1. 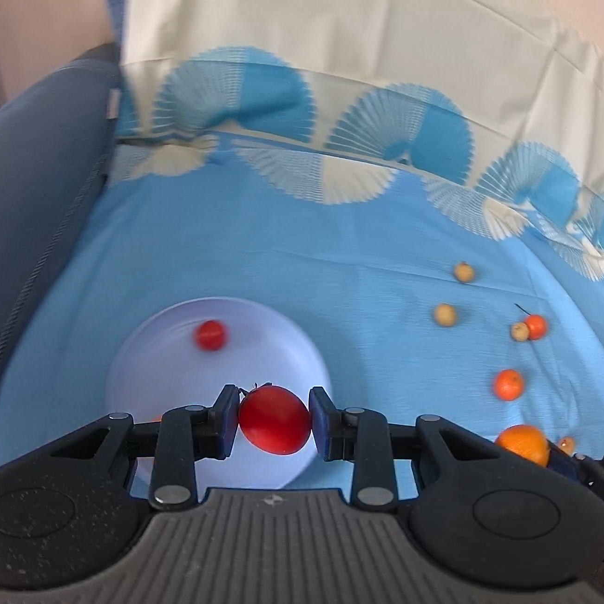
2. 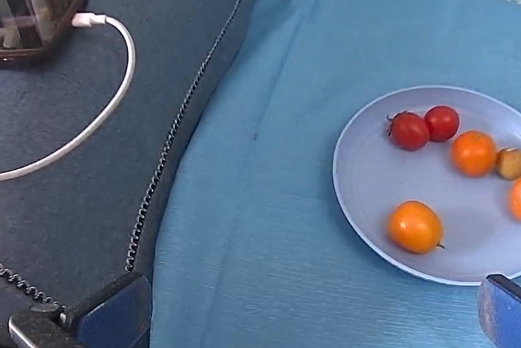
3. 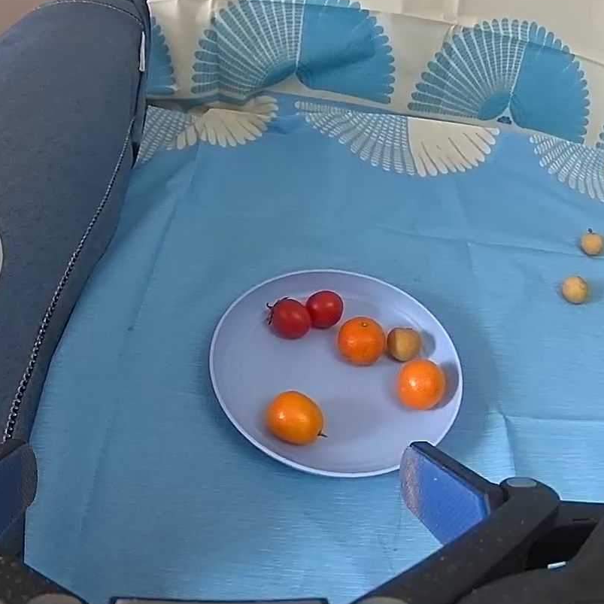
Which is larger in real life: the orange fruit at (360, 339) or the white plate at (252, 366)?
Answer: the white plate
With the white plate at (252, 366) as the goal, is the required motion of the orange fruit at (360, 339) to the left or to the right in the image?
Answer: left
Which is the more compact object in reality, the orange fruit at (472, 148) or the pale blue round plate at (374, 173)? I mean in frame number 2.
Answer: the orange fruit
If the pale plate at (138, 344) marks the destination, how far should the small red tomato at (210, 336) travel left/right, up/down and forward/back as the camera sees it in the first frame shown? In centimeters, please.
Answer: 7.0 cm to the left, 0.9 cm down, 1.1 cm back
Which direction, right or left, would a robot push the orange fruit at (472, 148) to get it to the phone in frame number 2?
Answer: left
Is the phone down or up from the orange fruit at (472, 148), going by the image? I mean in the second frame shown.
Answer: up
